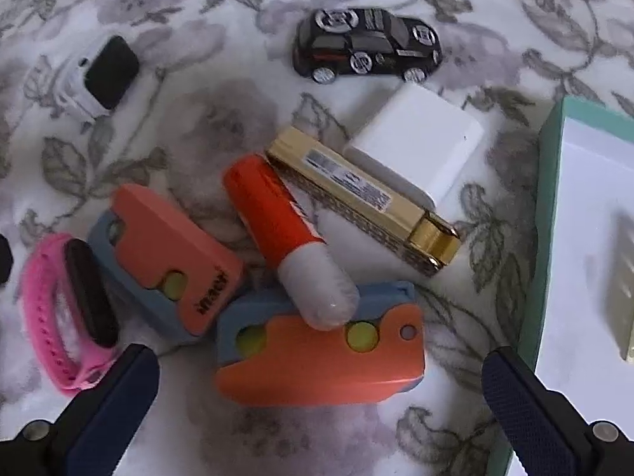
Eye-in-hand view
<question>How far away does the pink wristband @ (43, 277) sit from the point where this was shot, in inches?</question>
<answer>roughly 5.4 inches</answer>
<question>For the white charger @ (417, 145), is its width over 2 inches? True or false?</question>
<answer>false</answer>
